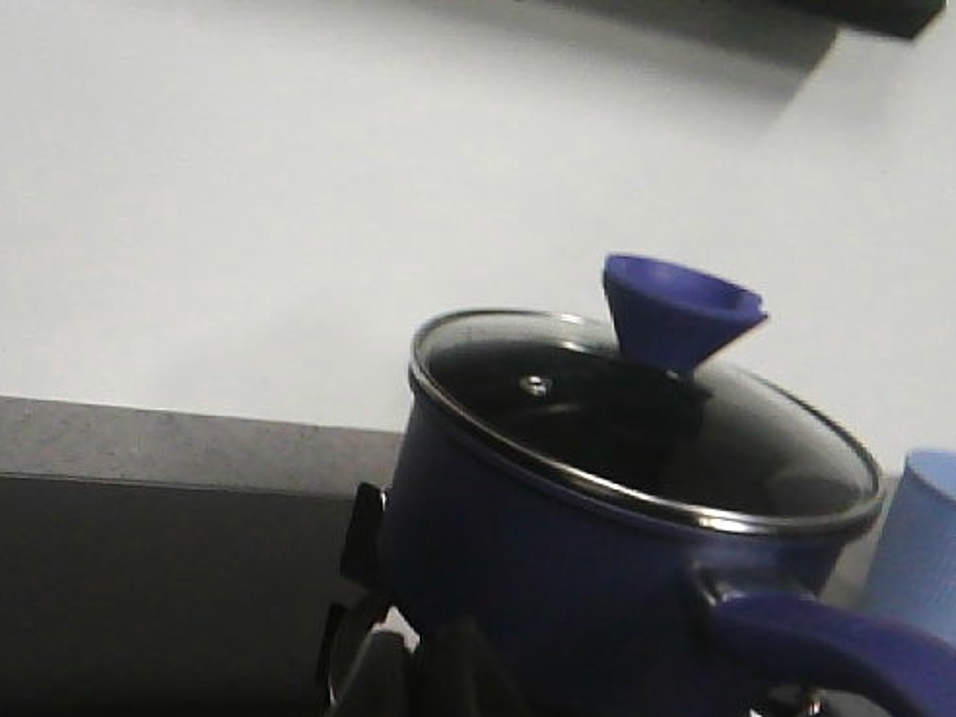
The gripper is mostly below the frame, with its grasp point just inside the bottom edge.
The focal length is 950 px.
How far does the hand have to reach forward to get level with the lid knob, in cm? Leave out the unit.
19.4
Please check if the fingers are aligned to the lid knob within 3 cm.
no
